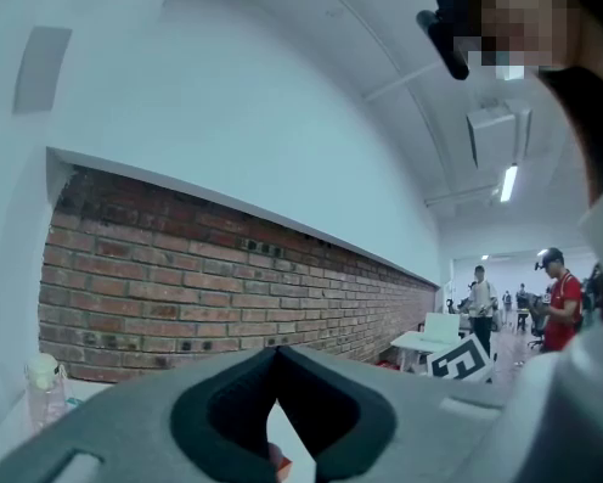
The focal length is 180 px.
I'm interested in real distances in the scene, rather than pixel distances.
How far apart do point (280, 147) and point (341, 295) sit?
92.4 cm

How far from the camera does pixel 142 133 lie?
380 mm

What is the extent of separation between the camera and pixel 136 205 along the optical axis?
467 mm

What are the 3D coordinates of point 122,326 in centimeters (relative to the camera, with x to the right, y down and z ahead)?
(-55.2, 25.5, 37.3)

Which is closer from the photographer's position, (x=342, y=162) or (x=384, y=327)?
(x=342, y=162)

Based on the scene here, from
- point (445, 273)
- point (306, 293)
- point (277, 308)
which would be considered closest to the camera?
point (277, 308)

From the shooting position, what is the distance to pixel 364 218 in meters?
1.211

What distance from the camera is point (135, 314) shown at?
1.353 ft

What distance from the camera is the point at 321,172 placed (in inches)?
36.99

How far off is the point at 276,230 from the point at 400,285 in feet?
6.138

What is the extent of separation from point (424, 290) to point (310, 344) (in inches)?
131.39

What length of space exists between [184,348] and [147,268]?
1.011 ft

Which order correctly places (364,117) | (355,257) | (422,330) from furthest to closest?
(422,330) → (364,117) → (355,257)

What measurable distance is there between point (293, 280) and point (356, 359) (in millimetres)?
932

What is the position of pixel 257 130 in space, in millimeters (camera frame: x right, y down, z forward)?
(-168, -451, 678)

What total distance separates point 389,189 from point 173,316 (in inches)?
76.51

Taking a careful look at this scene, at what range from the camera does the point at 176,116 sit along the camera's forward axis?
17.91 inches

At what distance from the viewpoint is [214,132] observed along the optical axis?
546 mm

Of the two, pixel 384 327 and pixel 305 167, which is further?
pixel 384 327

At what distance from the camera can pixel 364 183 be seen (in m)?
1.302

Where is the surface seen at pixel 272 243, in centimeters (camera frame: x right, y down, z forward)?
(-13.1, 1.0, 83.7)

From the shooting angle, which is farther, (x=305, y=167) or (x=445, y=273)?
(x=445, y=273)

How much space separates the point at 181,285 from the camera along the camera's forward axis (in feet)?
1.762
